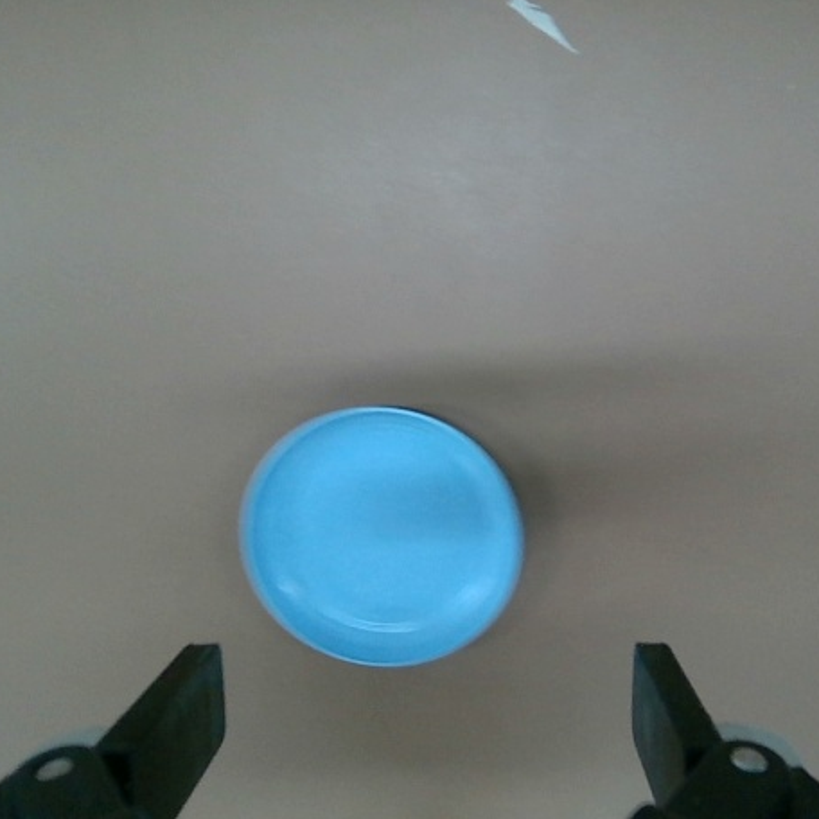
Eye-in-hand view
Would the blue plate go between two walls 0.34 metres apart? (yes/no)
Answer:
yes
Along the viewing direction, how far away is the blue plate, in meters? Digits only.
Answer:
0.514
